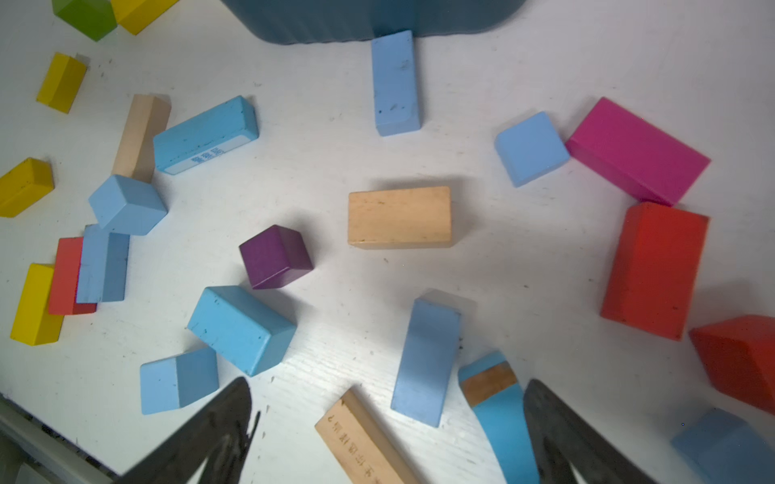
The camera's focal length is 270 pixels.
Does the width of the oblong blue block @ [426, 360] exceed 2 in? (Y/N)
N
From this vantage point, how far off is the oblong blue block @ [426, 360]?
6.1 in
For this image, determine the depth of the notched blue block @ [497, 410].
5.6 in
